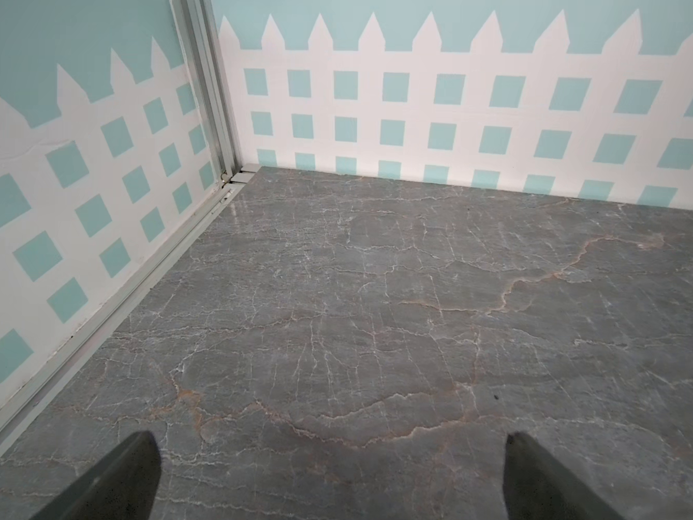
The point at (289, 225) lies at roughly 0.366 m from the camera.
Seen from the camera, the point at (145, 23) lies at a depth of 0.350 m.
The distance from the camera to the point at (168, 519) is 0.175 m.
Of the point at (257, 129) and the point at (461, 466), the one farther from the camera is the point at (257, 129).
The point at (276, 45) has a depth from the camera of 0.412 m.
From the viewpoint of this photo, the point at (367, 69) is 0.404 m away.
